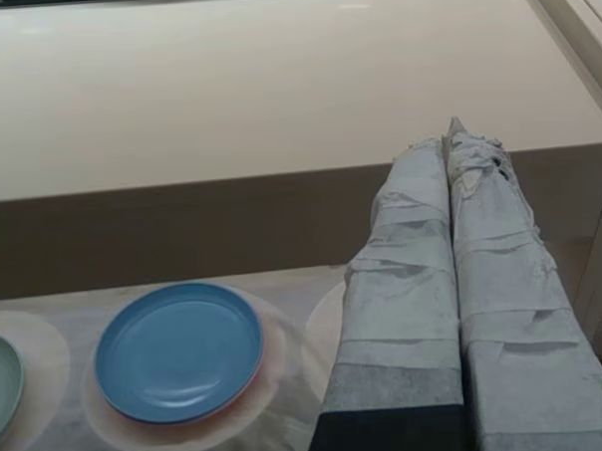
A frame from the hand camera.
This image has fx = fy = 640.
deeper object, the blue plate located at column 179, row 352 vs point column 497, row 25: the blue plate located at column 179, row 352
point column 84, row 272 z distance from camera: 457 millimeters
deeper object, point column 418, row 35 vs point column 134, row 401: point column 134, row 401
